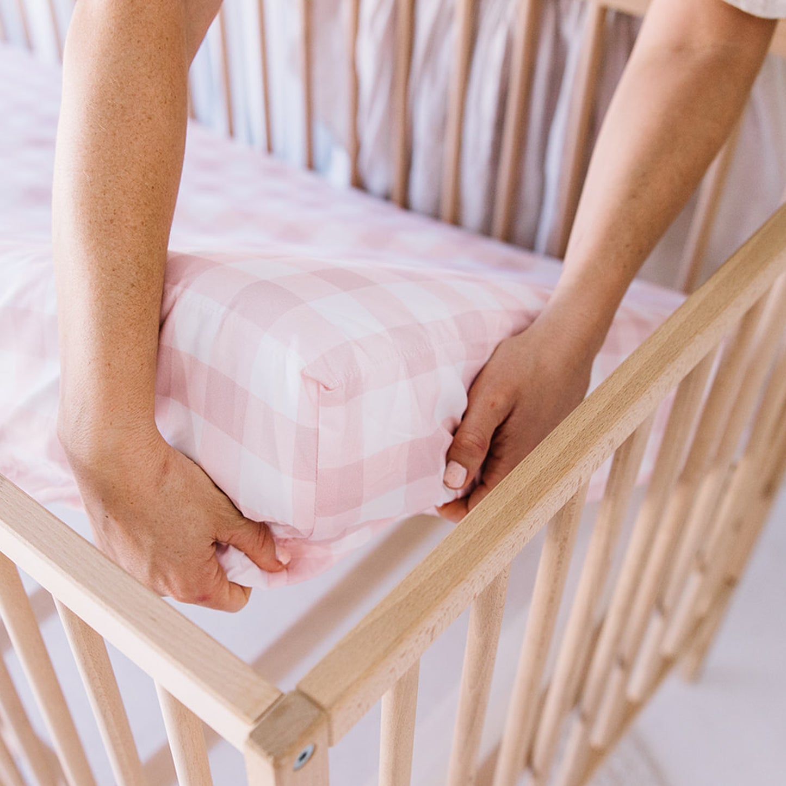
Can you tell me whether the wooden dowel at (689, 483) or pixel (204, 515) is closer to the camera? pixel (204, 515)
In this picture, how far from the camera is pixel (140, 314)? 1.07 meters
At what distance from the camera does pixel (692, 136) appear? 1.32 meters
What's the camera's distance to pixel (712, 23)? 1.33 meters
